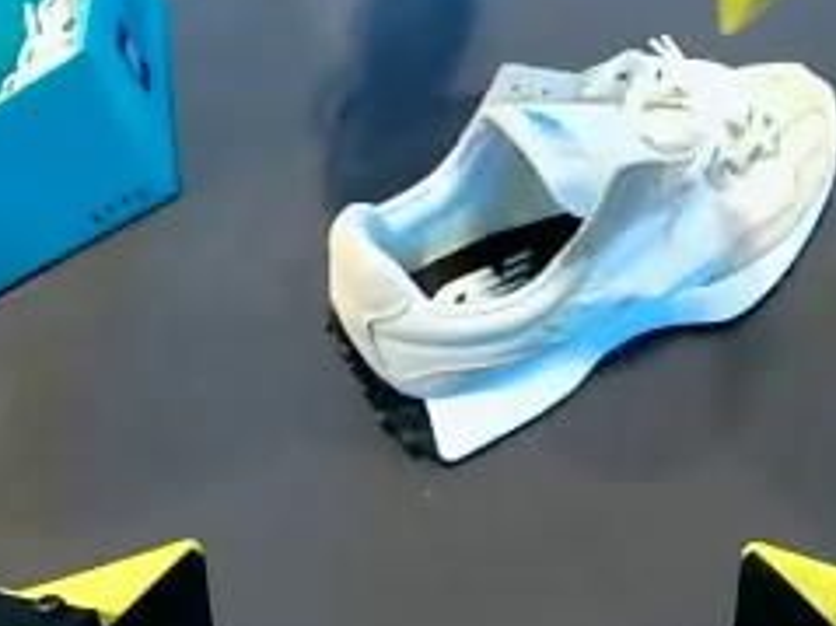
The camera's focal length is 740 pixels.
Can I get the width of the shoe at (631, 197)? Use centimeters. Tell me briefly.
The width of the shoe at (631, 197) is 13.4 cm.
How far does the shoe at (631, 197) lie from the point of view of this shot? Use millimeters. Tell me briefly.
The depth of the shoe at (631, 197) is 289 mm.
